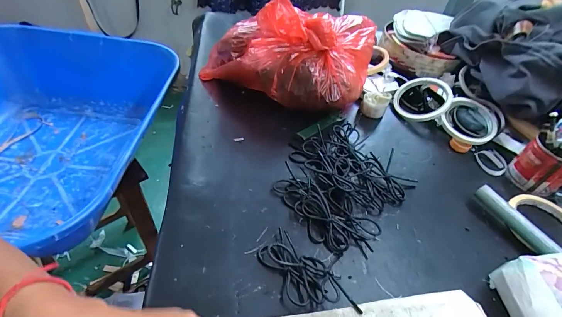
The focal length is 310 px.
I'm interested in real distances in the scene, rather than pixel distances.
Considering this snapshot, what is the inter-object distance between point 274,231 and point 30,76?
2.783 ft

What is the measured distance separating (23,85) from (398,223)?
952 mm

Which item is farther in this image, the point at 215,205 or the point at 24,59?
the point at 24,59

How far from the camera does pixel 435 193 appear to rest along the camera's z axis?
414mm

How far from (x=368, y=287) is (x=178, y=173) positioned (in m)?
0.252

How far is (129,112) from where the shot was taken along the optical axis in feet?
2.757

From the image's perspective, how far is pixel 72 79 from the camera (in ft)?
2.702

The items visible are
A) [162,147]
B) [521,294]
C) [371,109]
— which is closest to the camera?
[521,294]

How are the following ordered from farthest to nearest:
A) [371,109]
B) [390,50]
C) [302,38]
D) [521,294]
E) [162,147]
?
1. [162,147]
2. [390,50]
3. [371,109]
4. [302,38]
5. [521,294]

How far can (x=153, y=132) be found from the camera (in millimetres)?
1427

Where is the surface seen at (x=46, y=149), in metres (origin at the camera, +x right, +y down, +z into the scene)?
(-0.550, -0.021, 0.717)

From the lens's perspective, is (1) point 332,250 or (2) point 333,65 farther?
(2) point 333,65

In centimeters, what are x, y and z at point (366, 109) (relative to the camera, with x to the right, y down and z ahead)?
(14.2, -8.2, 50.8)

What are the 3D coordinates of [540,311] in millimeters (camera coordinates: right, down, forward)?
(228, 135, 269)

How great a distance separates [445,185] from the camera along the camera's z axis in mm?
428

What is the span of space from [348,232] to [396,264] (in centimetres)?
6.2

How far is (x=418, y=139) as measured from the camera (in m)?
0.494

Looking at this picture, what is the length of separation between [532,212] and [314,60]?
14.55 inches

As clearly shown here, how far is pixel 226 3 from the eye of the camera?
1.396 meters

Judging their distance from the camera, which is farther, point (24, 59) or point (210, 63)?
point (24, 59)

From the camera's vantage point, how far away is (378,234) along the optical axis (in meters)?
0.350

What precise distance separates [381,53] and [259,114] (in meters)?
0.300

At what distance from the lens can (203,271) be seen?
0.297 m
